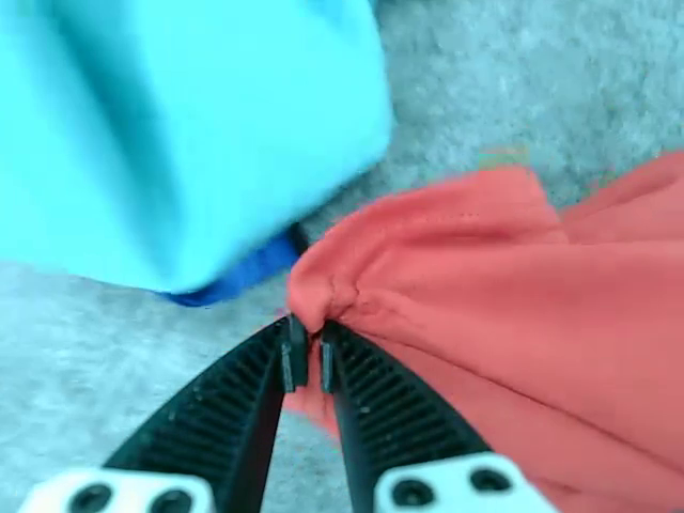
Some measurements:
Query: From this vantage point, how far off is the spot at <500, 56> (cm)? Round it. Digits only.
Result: 15
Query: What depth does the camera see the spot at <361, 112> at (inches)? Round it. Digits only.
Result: 4
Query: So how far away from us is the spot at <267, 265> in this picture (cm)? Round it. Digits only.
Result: 15
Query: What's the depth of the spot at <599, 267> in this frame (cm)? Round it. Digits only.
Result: 14
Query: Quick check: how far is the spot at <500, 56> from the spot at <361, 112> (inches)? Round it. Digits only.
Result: 3
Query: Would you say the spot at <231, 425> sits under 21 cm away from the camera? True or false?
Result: True.
